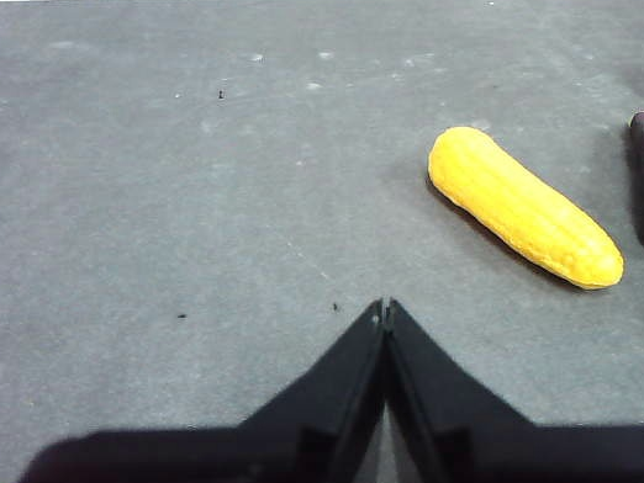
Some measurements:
If a hand at the photo's centre retreats from the long corn cob, does it go left or right? Left
Suppose the robot wants the long corn cob dead centre in its view. Should it rotate the camera right or left? Right
